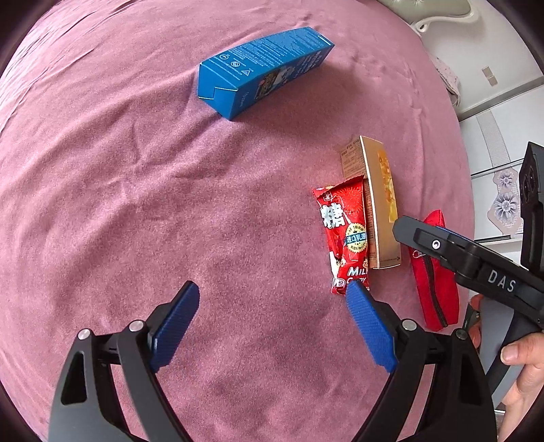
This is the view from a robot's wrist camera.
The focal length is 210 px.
Say how far the surface at (203, 165) is from the surface at (147, 184). (Unit: centimeters) Write numbers in words.
Five centimetres.
Of the surface at (144, 277) and the surface at (203, 165), which sits deeper in the scene?
The surface at (203, 165).
how far is it the surface at (284, 283) to the surface at (241, 287)
(Unit: centimeters) Write numbers in words.
Three centimetres.
What depth would a depth sensor at the camera report for the surface at (284, 283) in centimeters? Write numbers in words.
Seventeen centimetres.
What's the 3D distance the surface at (144, 277) to the surface at (324, 202) in centimeters? Write numbers in words.
Sixteen centimetres.
Say the depth of the surface at (147, 184). (Unit: centimeters) Write numbers in words.
Fourteen centimetres.
What's the range from the camera to the surface at (241, 287) in centimeters? Write numbers in words.
Sixteen centimetres.
How far is the surface at (111, 158) from me, looking through this camera in centimeters? Write numbers in words.
Thirteen centimetres.
